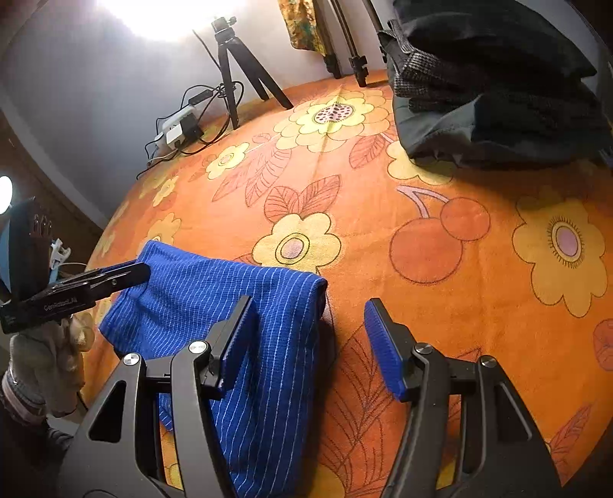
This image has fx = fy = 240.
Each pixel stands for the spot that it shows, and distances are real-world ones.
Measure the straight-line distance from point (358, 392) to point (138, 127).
34.0in
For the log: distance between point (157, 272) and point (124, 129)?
30.2in
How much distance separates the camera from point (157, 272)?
6.8in
